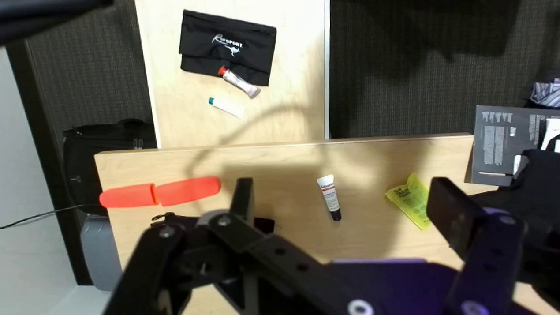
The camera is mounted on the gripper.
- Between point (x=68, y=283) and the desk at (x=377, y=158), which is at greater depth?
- point (x=68, y=283)
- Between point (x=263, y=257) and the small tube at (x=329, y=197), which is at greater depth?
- the small tube at (x=329, y=197)
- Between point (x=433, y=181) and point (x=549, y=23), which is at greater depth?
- point (x=549, y=23)
